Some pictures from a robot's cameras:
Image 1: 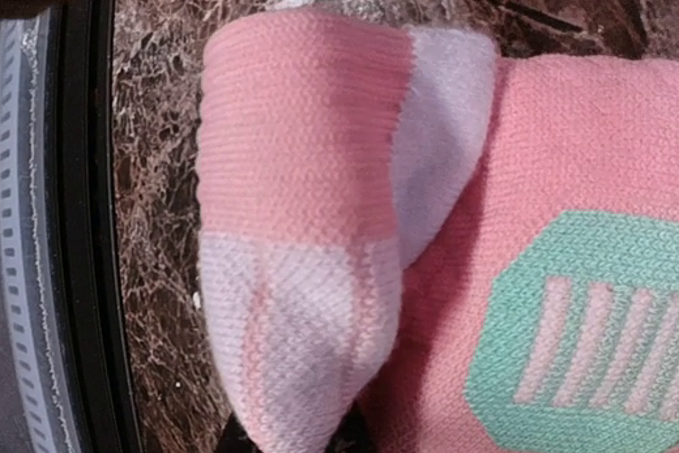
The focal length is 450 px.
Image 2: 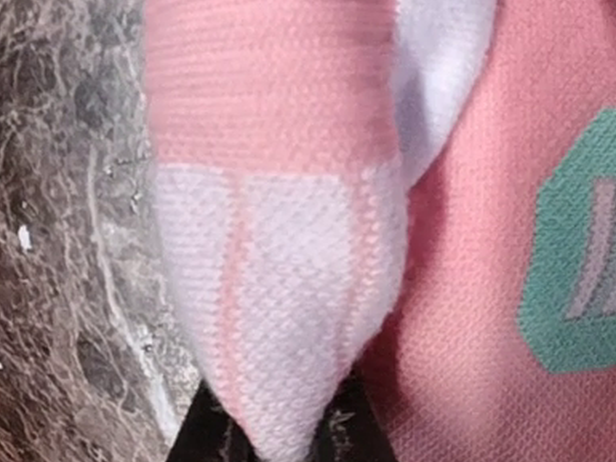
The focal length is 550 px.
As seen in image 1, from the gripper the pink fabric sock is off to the right.
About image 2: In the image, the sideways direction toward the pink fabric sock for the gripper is right.
